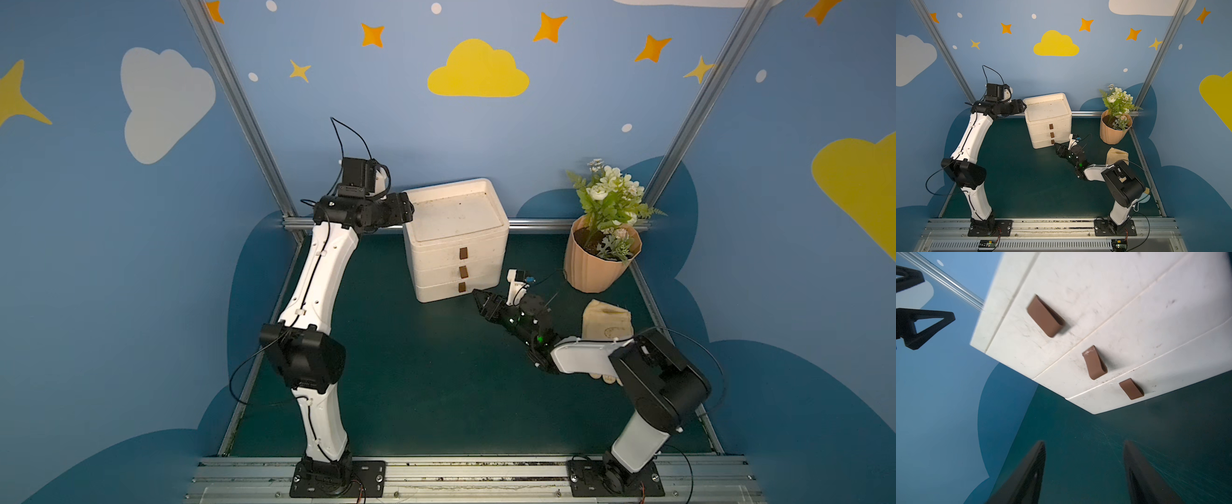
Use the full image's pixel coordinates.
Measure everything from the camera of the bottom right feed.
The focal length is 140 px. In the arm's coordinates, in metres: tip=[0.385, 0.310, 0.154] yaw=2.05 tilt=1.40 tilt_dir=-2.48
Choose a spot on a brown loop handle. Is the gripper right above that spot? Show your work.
Brown loop handle: pixel (1045, 316)
Spot straight below the gripper: (1177, 493)
Gap right in the picture: about 0.012 m, after correcting for the viewing angle (in raw pixels, the point is left of the landing spot)
Gap up in the picture: about 0.090 m
Picture right, in the arm's axes = (cos(yaw), sin(yaw)) = (cos(2.05), sin(2.05)) = (-0.461, 0.887)
Picture up, in the arm's axes = (-sin(yaw), cos(yaw)) = (-0.887, -0.461)
Move = gap right * picture right + gap up * picture up = 0.012 * (-0.461, 0.887) + 0.090 * (-0.887, -0.461) = (-0.085, -0.031) m
Goal = tip + move = (0.385, 0.310) + (-0.085, -0.031) = (0.300, 0.279) m
Length of the move = sqrt((-0.085)^2 + (-0.031)^2) = 0.090 m
Lined up (within 0.02 m)? 0.090 >= 0.02, so no
